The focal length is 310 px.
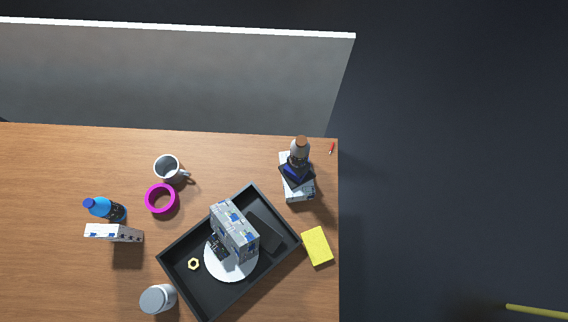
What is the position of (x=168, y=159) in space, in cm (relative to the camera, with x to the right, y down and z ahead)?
(-41.0, -0.4, 108.7)

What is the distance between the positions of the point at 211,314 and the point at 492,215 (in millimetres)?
1561

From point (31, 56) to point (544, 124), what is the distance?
104.04 inches

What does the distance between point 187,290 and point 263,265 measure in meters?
0.249

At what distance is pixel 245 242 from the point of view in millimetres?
867

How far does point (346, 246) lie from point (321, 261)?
688 millimetres

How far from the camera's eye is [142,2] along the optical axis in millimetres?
2162

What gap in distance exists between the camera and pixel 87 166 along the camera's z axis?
1.116 meters

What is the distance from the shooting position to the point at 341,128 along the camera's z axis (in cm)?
184.8

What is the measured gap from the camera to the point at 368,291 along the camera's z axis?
5.081 ft

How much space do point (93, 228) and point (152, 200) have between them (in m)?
0.214

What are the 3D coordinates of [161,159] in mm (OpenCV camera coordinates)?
(-424, -6, 1056)

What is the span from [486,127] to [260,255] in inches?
64.45

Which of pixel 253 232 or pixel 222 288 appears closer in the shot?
pixel 253 232

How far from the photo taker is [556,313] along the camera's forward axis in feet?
4.093

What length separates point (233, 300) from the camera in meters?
0.903

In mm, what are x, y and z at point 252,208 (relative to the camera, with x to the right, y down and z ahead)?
(-111, 167, 1065)

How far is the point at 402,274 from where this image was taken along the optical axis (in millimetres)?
1577

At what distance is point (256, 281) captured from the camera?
921 mm

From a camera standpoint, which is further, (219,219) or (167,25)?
(167,25)
